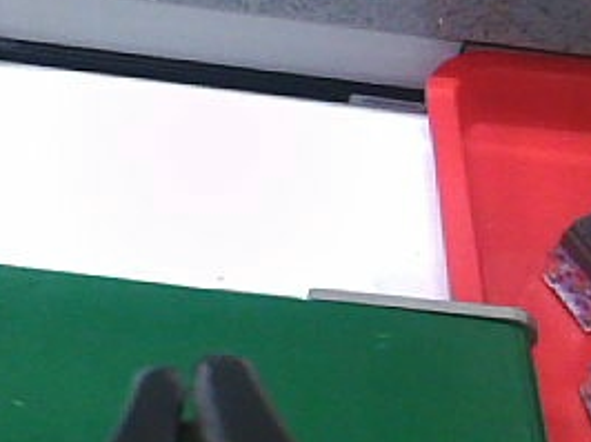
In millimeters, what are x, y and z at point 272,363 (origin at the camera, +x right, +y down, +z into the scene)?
(-8, 46, 360)

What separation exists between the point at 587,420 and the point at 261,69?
0.726ft

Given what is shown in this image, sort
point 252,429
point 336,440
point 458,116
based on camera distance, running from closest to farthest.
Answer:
point 252,429 → point 336,440 → point 458,116

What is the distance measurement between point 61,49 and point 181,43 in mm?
63

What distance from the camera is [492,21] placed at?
493 mm

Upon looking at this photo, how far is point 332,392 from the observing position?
0.36 metres

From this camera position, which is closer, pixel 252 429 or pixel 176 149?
pixel 252 429

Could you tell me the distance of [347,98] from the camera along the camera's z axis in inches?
21.70

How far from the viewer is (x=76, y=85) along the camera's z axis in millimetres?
528

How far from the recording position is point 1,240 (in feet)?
1.51

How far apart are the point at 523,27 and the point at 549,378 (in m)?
0.15

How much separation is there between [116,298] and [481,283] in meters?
0.15

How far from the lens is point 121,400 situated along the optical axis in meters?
0.34

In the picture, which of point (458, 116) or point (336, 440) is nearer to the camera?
point (336, 440)

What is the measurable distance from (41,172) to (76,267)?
0.186 feet

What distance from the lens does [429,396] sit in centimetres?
36.3

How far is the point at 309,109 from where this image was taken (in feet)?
1.77

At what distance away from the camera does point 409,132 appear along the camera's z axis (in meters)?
0.54

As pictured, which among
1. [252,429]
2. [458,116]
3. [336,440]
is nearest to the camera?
[252,429]

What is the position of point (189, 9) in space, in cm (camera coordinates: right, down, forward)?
(-4.9, -9.9, 50.4)

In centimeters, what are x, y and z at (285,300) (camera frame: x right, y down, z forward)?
(-0.4, 2.7, 37.6)

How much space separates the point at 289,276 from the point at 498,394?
129mm
